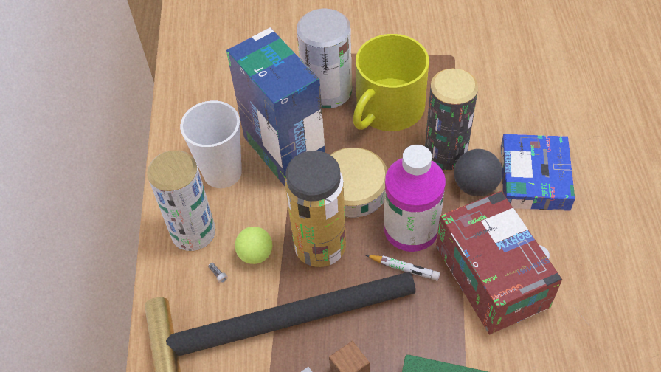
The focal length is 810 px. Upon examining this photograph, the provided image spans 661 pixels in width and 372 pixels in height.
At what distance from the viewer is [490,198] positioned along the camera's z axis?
2.920 feet

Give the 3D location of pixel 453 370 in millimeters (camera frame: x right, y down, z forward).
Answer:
(126, 188, 824)

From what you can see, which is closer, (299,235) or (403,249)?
(299,235)

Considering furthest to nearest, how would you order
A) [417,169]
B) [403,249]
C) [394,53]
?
1. [394,53]
2. [403,249]
3. [417,169]

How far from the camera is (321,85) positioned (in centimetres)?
101.9

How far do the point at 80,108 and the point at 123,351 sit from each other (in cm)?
53.5

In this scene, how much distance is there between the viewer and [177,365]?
844 mm

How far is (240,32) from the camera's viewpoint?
3.766ft

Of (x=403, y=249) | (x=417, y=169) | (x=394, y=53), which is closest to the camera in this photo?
(x=417, y=169)

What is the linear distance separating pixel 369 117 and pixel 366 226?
0.485 ft

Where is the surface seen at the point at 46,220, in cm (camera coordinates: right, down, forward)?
(-46.2, 5.6, 130.8)

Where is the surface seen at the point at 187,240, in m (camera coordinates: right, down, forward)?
(-0.164, 0.063, 0.922)

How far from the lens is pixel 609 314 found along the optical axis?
0.880 m

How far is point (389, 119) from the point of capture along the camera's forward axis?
1.017 meters

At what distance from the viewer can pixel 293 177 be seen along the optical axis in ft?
2.671

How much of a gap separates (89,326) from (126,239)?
0.335 metres

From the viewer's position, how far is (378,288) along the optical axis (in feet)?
2.886

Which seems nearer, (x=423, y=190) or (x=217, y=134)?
(x=423, y=190)

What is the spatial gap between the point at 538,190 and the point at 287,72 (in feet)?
1.065

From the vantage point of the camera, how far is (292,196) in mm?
823

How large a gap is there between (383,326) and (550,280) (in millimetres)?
186

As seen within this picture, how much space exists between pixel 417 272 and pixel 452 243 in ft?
0.197

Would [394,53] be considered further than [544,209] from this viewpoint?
Yes
